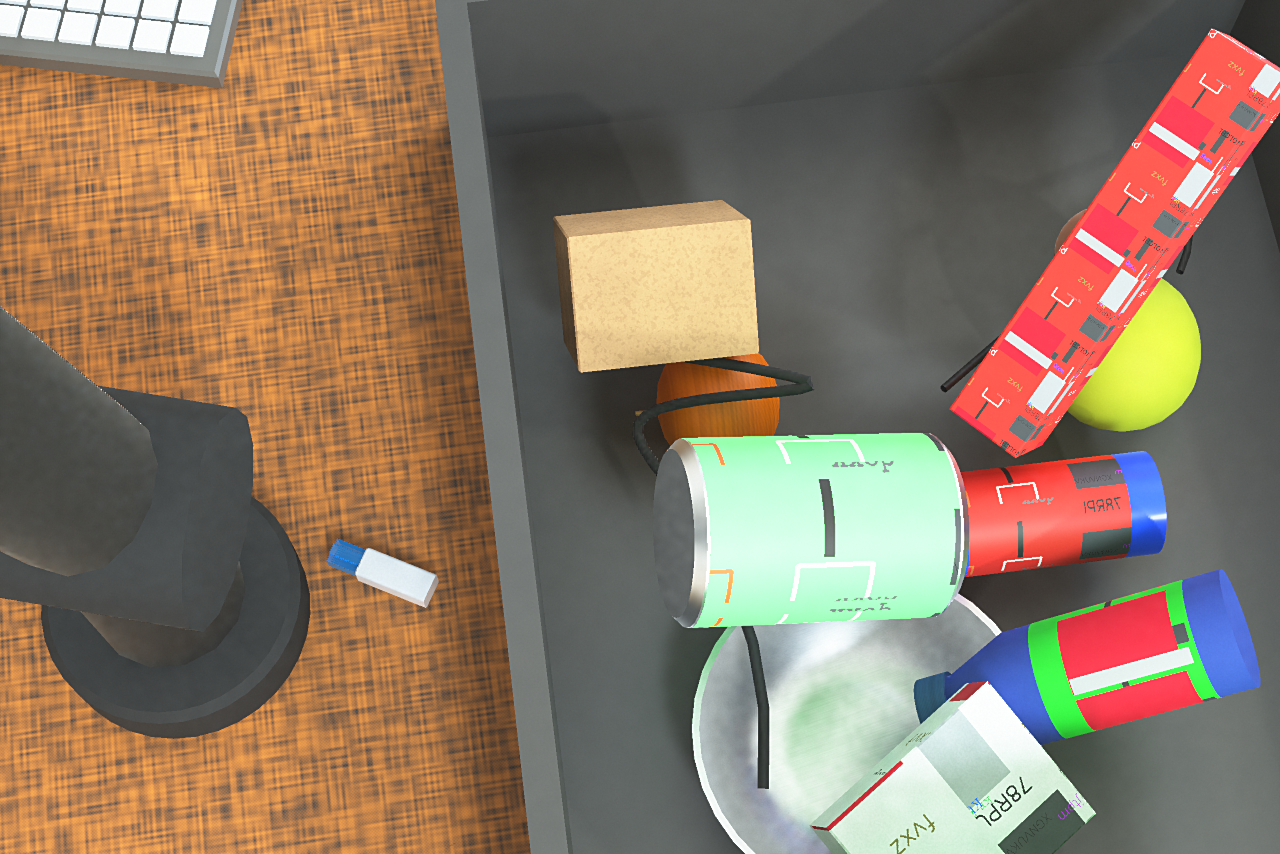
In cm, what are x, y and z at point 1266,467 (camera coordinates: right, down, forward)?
(28.9, 1.9, 93.7)

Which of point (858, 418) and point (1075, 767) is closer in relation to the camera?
point (1075, 767)

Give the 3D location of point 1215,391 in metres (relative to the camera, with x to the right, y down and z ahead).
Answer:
(0.270, -0.017, 0.951)

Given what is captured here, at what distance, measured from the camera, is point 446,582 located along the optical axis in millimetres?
922

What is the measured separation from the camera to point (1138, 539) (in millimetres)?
858

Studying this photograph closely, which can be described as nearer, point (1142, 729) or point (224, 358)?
point (1142, 729)

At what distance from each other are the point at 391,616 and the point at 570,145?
9.98 inches

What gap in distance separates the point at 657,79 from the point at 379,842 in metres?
0.381

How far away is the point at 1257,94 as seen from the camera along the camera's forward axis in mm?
781

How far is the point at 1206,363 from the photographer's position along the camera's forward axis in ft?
3.139

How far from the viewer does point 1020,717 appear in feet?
2.671

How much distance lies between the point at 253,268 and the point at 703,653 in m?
0.290

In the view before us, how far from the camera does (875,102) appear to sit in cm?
101.2

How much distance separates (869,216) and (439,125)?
218 mm

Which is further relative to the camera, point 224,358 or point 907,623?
point 224,358

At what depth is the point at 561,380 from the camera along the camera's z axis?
3.135ft

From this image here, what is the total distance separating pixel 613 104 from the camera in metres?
0.993

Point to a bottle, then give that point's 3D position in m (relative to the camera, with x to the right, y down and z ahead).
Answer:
[1113, 660], at (0.186, 0.092, 0.798)
